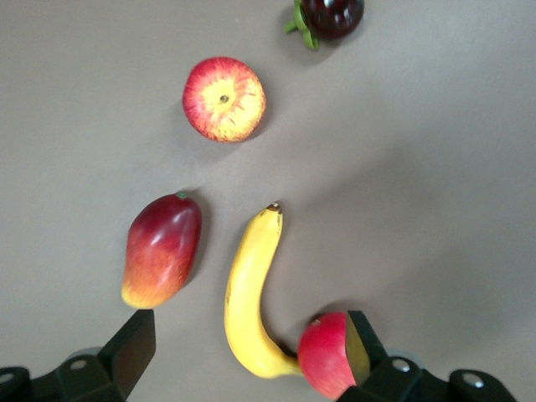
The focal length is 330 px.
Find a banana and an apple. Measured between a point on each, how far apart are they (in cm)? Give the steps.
Banana: at (254, 347), depth ~ 33.0 cm
Apple: at (224, 100), depth ~ 27.5 cm
Gap across the image ~ 23.6 cm
Depth gap = 33.0 - 27.5 = 5.5 cm
Total distance = sqrt(gap across the image**2 + depth gap**2) = sqrt(23.6**2 + 5.5**2) = 24.2 cm
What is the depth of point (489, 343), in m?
0.36
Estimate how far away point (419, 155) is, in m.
0.34
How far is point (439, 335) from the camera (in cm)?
36.3
